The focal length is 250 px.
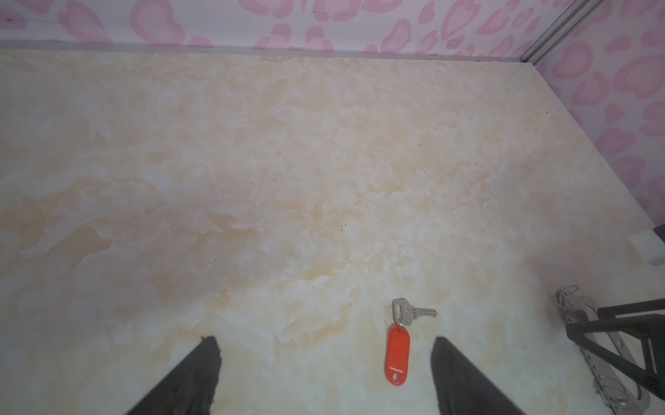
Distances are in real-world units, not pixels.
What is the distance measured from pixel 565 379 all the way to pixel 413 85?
42.2 centimetres

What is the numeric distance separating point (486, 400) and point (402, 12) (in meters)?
0.507

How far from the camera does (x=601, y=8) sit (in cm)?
54.1

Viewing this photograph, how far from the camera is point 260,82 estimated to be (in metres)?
0.339

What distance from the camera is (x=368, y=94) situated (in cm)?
39.6

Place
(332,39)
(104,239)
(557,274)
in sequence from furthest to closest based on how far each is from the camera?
1. (332,39)
2. (557,274)
3. (104,239)

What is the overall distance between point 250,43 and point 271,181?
0.752 feet

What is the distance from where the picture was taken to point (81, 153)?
23.6cm

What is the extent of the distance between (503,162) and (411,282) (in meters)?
0.282

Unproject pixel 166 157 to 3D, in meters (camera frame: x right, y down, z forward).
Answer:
(-0.174, -0.049, 0.260)

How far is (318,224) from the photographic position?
28.3 centimetres

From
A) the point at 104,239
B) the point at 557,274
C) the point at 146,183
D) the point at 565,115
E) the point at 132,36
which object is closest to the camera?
the point at 104,239

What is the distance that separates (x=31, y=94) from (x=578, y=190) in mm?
772

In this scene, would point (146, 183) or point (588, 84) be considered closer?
point (146, 183)

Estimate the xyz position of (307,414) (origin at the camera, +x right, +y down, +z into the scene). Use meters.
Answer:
(-0.021, 0.161, 0.212)

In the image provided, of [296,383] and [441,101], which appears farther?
[441,101]

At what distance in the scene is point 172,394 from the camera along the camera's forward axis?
0.066m

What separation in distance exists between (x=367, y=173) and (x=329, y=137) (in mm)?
67

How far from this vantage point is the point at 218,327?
0.215m

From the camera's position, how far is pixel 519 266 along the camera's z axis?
0.350 metres

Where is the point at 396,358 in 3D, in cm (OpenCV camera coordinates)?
(6.2, 13.7, 24.9)

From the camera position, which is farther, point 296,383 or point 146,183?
point 146,183

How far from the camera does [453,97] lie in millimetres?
461
